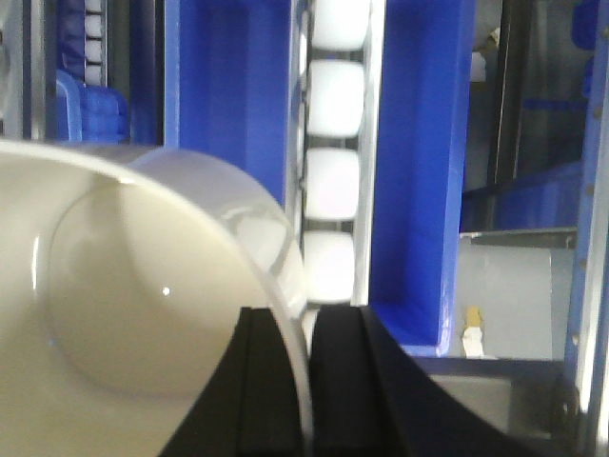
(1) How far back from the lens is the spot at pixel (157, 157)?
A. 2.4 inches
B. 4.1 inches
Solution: B
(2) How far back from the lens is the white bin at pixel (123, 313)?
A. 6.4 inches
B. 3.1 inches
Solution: A
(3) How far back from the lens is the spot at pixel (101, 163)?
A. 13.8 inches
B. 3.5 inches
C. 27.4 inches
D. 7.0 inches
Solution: B
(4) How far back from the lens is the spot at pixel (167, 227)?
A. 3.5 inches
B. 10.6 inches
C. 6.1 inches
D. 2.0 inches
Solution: C
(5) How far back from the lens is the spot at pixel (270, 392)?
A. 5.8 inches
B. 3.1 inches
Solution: B
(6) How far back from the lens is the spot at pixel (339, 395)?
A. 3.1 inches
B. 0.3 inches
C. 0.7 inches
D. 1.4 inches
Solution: A
